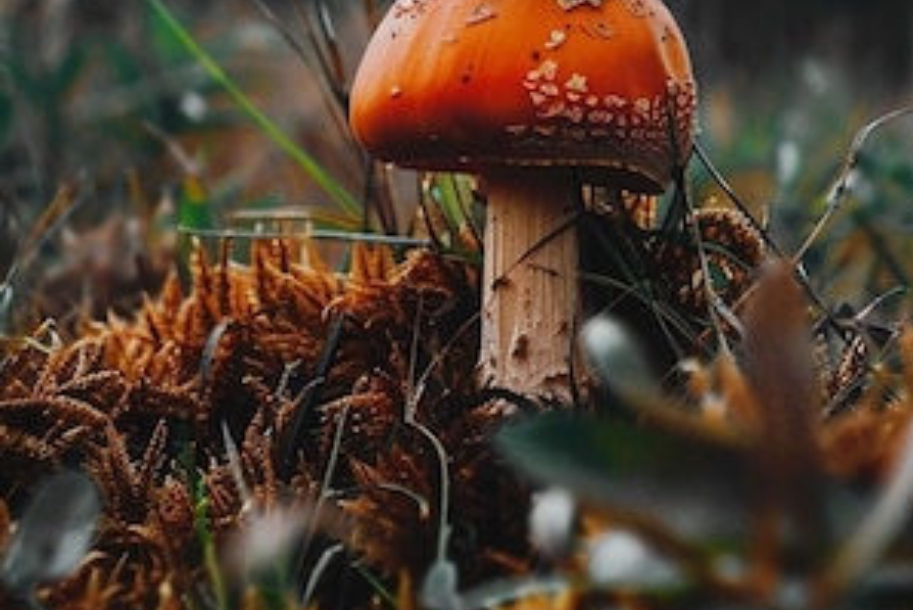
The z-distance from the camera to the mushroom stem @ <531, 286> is 0.550 m.
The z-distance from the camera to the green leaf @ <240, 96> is 0.593 m.
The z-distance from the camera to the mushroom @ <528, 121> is 0.519 m.
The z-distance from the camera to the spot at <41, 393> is 0.543 m.
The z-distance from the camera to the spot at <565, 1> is 0.528 m.
